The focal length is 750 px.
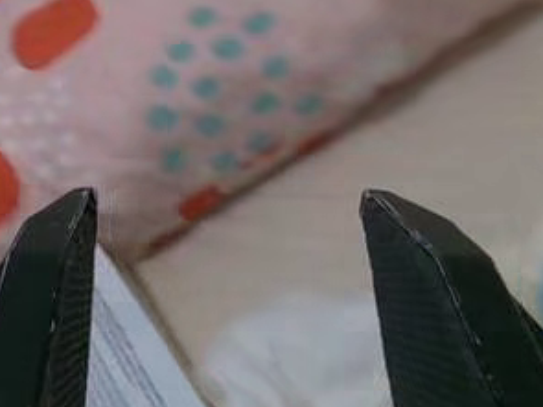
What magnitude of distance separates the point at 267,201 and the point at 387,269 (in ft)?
1.02

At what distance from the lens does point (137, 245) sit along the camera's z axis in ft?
1.32

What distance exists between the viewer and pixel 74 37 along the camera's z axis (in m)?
0.43

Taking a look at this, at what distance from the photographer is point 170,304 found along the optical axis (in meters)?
0.41

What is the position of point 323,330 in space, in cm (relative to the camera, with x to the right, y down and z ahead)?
(2.3, 5.9, 36.7)

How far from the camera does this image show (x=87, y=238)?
0.11 metres

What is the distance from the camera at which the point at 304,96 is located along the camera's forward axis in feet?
1.32

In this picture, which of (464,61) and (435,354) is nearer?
(435,354)

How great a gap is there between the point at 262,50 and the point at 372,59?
59 mm

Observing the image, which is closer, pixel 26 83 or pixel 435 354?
pixel 435 354

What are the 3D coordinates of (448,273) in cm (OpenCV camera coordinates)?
(2.0, 0.8, 9.2)

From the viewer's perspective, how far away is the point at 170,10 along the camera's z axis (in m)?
0.42

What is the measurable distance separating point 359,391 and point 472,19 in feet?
0.68

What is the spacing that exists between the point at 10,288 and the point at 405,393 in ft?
0.17

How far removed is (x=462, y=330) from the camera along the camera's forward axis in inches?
3.36

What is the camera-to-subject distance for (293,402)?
0.34 metres

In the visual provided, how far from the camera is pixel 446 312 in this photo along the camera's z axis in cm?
8.8

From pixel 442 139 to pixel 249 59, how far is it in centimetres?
11.4

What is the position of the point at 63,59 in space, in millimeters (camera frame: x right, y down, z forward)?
(-122, -84, 423)

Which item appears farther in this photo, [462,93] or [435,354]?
[462,93]

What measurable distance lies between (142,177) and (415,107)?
0.510 ft
